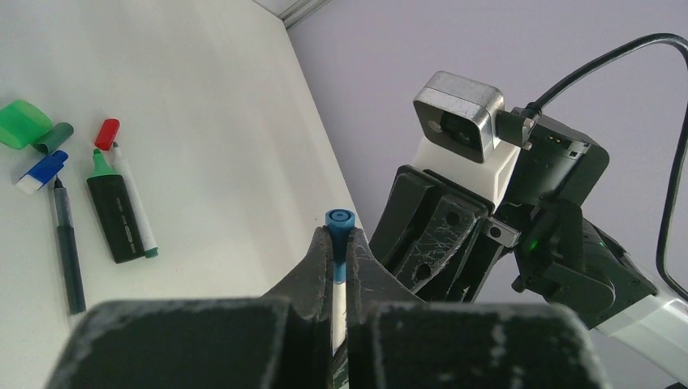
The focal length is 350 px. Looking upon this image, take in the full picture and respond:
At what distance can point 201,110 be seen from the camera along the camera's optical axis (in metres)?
0.436

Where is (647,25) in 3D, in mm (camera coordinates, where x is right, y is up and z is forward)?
(482, 273, 554)

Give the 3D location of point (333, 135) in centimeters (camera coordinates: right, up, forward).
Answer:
(-2.7, 13.5, 78.6)

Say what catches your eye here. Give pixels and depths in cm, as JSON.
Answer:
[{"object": "slim black pen", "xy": [69, 247], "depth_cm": 25.1}, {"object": "green cap", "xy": [23, 123], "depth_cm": 25.2}, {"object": "blue cap", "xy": [339, 220], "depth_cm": 13.8}, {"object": "black marker", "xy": [113, 220], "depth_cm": 28.0}, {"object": "red cap", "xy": [106, 134], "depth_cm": 30.8}]

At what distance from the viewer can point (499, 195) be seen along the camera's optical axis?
0.649 feet

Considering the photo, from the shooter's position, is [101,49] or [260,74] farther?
[260,74]

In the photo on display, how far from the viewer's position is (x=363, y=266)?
0.101m

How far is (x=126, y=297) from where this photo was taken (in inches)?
10.95

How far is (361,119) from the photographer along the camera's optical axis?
75.9cm

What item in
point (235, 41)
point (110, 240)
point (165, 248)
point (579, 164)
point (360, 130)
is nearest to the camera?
point (579, 164)

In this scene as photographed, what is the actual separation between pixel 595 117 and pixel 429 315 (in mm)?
709

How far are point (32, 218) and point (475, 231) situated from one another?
29.7 centimetres

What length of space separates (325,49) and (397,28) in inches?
6.63

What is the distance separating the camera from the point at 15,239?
232 millimetres

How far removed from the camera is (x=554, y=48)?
0.606 metres

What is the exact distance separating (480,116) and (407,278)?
0.302 feet

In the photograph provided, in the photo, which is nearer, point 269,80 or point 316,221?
point 316,221

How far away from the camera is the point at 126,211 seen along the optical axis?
290 millimetres
